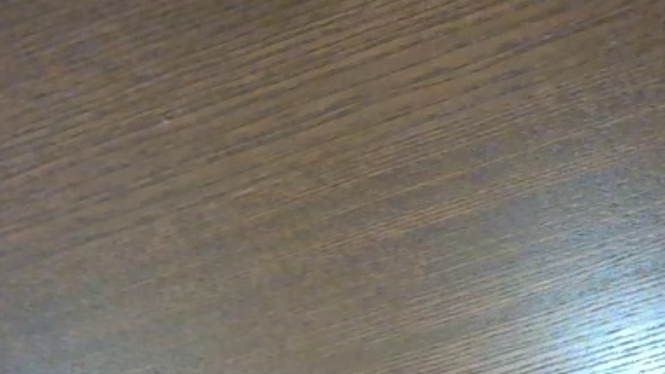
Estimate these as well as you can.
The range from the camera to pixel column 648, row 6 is 18.5 centimeters.
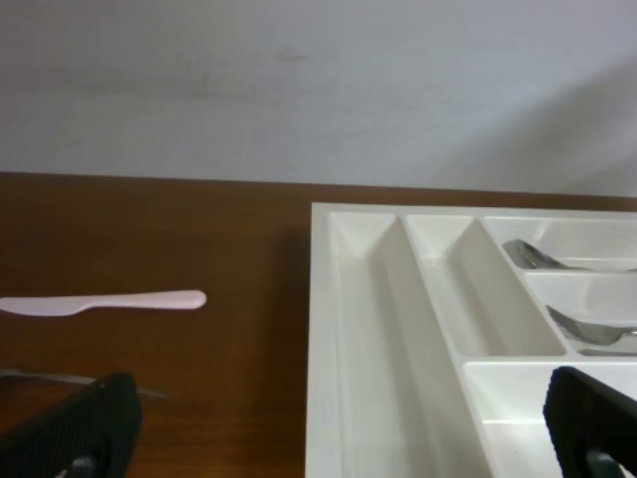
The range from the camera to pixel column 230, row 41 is 53.4 centimeters.
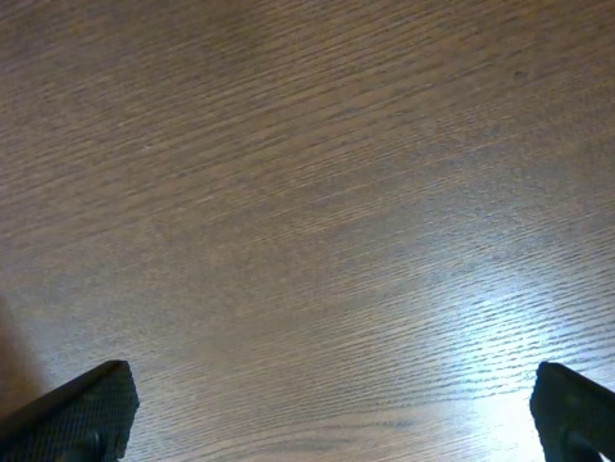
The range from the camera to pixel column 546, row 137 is 19.7 centimeters.
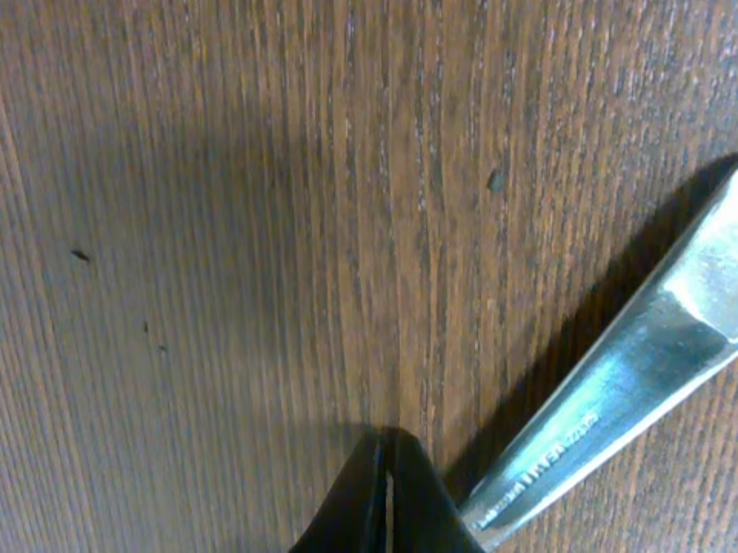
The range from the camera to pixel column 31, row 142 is 10.3 centimeters.
